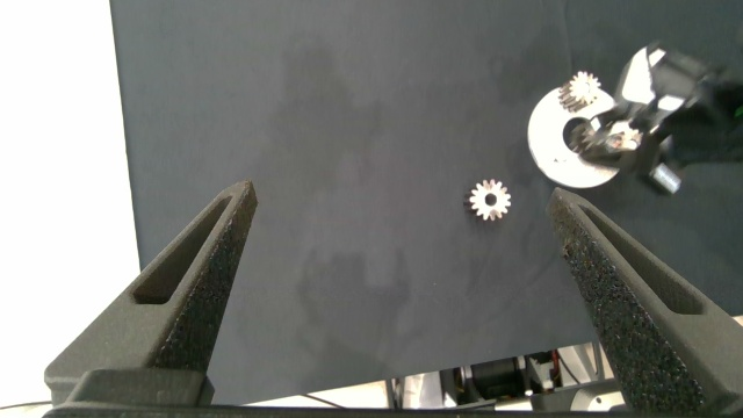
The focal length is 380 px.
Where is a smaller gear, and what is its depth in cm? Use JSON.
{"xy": [489, 199], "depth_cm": 46.9}
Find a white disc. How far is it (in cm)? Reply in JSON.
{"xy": [578, 174], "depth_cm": 49.9}
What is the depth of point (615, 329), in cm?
9.1
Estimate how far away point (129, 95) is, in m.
0.472
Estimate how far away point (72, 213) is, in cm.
45.6
